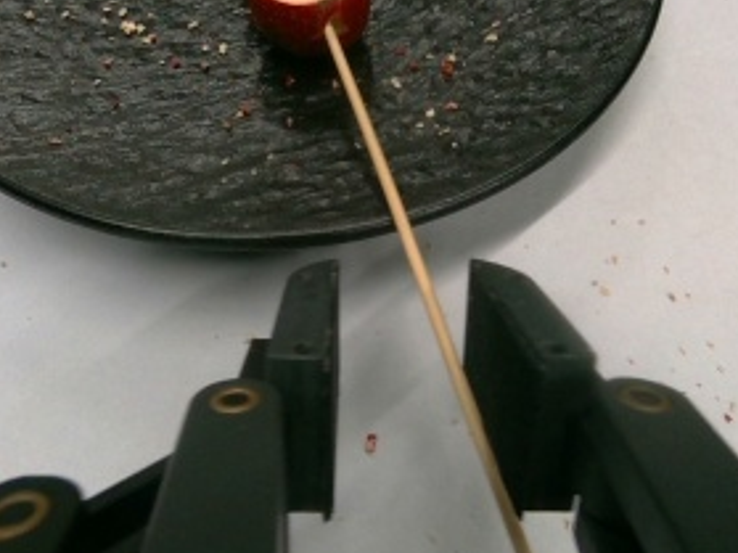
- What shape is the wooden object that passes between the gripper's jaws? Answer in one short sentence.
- It is long, thin and straight.
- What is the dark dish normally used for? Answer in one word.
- Serving
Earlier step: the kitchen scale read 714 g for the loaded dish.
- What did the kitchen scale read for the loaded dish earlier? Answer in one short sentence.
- The scale read 714 g.
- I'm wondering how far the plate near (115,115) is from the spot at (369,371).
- 3.3 inches.
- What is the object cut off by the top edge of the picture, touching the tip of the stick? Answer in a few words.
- A shiny round red food item
